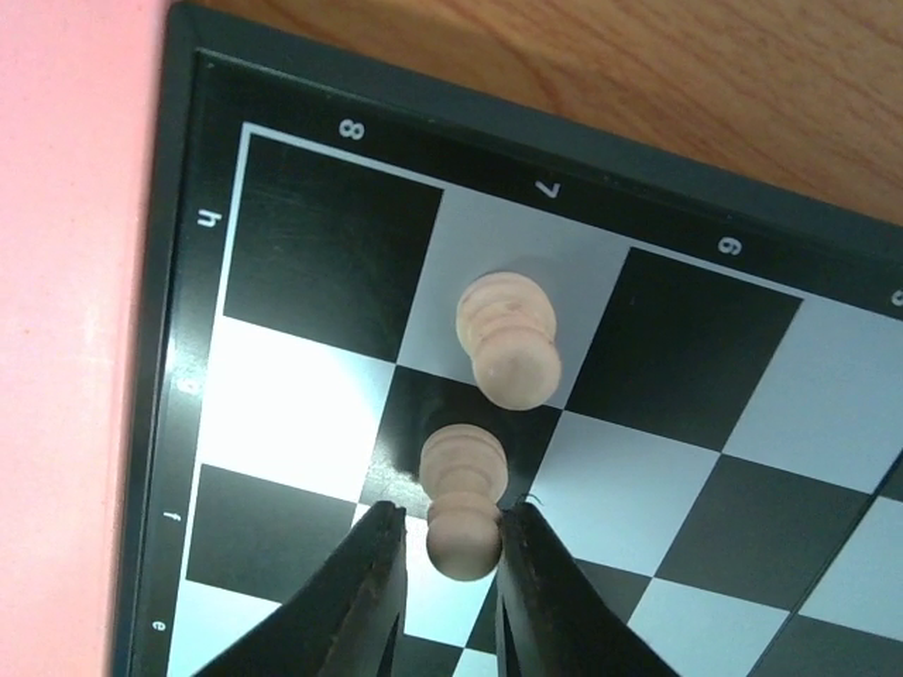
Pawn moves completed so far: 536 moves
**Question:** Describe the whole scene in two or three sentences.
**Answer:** A chessboard with a dark border lies at an angle, with a wood-grained surface along its top side and a pink surface to its left. Two pale wooden pawns stand on neighbouring squares near a corner of the board. The dark jaws of a gripper reach in from the bottom, on either side of the nearer pawn's head.

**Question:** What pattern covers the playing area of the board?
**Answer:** Black and white checks

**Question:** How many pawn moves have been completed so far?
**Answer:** So far, 536 pawn moves have been completed.

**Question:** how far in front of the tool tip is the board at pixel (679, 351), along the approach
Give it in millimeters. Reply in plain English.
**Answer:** Still 15 millimetres.

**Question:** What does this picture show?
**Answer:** It shows a gripper's dark jaws around one of two pale pawns on a chessboard.

